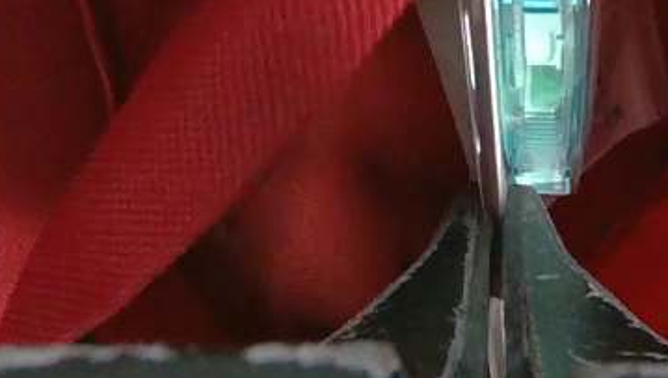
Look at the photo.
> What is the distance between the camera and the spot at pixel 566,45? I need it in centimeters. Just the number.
13.3
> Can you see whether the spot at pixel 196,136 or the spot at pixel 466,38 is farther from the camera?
spot at pixel 466,38
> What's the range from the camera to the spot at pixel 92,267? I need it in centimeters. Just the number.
11.2
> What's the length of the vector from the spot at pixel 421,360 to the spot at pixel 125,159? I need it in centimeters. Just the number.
4.8
